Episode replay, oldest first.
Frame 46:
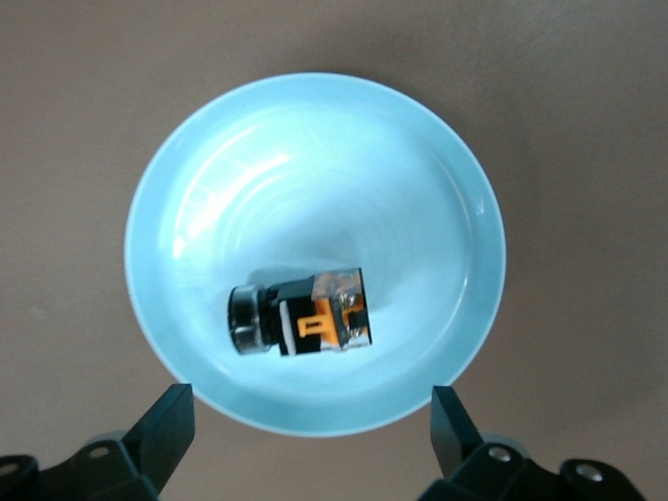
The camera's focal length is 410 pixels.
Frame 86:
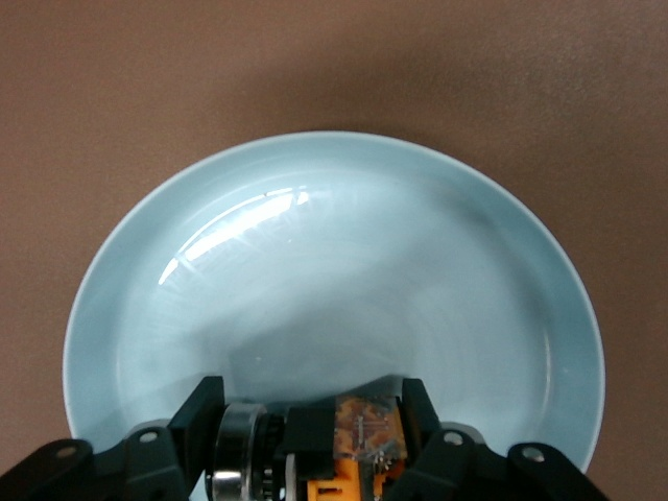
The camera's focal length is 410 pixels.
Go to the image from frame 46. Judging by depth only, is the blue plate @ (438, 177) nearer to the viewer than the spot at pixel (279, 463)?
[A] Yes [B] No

[A]

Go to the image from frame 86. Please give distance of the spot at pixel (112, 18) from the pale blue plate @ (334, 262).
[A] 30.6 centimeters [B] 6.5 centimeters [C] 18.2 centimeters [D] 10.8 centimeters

[D]

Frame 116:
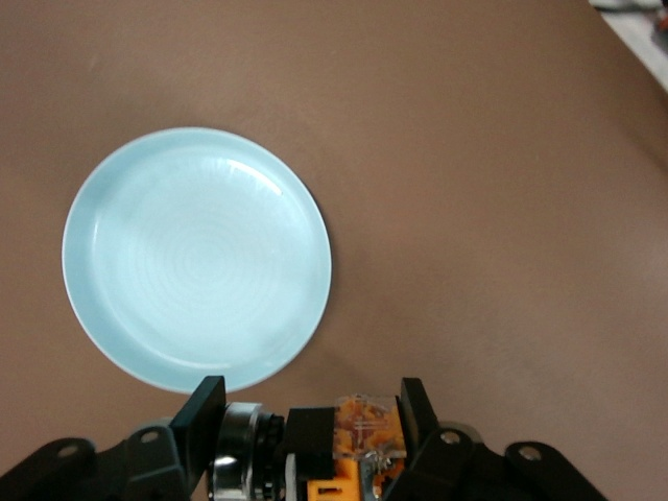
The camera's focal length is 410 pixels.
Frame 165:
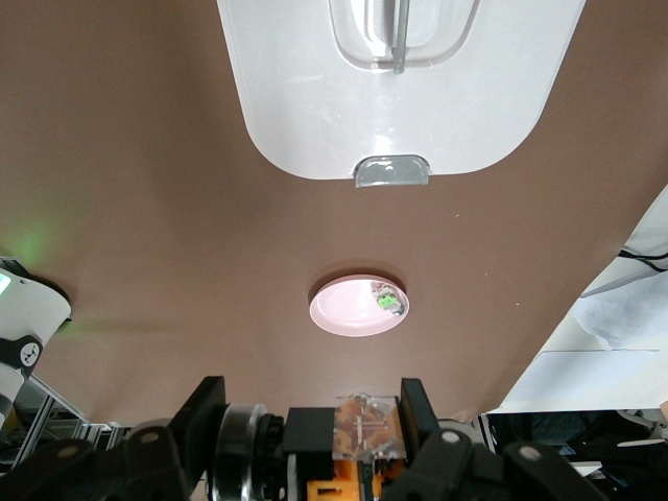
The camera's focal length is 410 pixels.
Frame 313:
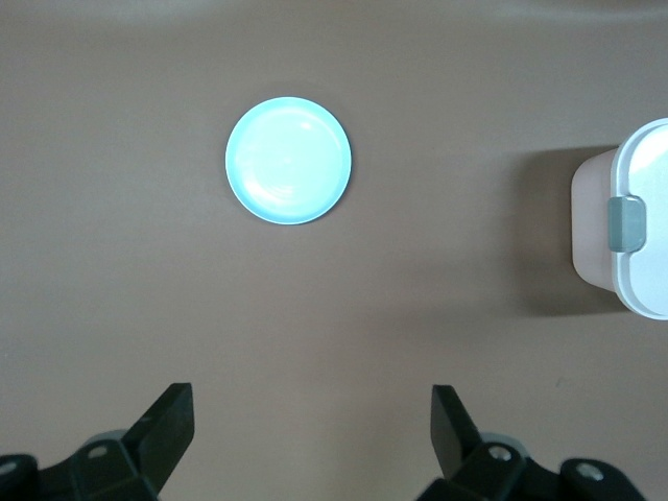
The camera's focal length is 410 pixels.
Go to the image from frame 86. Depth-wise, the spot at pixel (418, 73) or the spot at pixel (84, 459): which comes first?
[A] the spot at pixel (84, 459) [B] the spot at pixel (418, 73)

[A]

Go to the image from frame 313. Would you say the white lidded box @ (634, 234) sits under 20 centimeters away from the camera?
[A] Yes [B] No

[B]

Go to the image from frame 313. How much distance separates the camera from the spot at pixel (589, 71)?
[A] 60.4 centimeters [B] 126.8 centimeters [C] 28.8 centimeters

[A]

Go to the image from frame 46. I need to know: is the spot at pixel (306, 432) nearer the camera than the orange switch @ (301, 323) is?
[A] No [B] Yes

[A]

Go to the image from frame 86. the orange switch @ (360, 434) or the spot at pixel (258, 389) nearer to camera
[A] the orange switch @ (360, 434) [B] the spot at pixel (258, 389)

[A]

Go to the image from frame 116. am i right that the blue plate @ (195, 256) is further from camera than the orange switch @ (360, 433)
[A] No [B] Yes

[B]

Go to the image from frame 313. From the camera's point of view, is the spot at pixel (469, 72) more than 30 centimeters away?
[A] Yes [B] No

[A]

